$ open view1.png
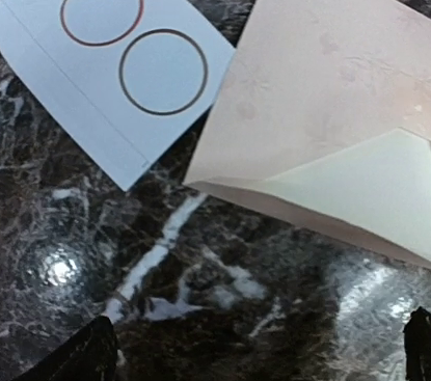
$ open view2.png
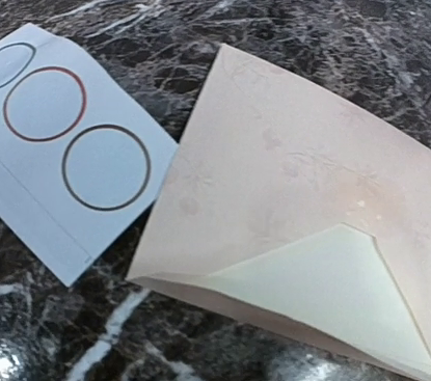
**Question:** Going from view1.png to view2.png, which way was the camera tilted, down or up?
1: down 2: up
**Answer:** 2

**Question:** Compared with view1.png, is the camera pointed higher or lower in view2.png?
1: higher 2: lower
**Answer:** 1

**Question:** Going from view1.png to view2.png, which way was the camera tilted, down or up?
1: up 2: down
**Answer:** 1

